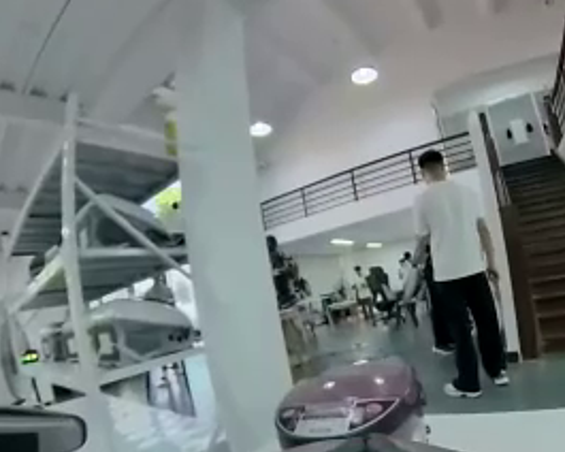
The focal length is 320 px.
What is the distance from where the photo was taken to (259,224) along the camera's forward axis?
138.8 centimetres

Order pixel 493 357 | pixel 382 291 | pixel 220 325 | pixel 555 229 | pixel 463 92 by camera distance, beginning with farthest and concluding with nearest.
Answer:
1. pixel 463 92
2. pixel 382 291
3. pixel 555 229
4. pixel 493 357
5. pixel 220 325

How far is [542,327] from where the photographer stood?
208.4 cm

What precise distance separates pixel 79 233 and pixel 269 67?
7.137 meters

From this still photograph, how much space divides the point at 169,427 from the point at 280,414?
135.7 centimetres

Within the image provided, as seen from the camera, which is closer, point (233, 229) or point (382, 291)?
point (233, 229)

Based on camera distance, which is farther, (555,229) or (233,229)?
(555,229)

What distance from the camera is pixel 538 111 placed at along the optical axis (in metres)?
5.870

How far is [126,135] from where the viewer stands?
1.338 meters

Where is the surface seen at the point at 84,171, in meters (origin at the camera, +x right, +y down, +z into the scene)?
(-0.876, -0.254, 1.404)

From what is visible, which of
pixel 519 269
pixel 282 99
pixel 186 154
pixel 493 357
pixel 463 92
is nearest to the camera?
pixel 186 154

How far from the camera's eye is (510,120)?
637.3 cm

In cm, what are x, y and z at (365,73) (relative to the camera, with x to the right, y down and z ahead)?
(154.9, -314.1, 623.7)

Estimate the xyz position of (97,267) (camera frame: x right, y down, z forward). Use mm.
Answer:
(-778, 150, 1316)

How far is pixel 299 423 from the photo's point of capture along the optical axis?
441 mm

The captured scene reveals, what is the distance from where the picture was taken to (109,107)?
2.238 m

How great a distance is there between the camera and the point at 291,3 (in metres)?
5.753

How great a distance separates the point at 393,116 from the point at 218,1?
6.461 m

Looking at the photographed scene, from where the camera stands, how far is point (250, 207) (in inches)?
54.46

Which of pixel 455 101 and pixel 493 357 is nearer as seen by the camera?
pixel 493 357

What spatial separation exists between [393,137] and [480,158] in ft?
16.699

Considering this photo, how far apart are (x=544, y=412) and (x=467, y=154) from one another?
667.8 centimetres

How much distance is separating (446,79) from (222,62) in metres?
6.686
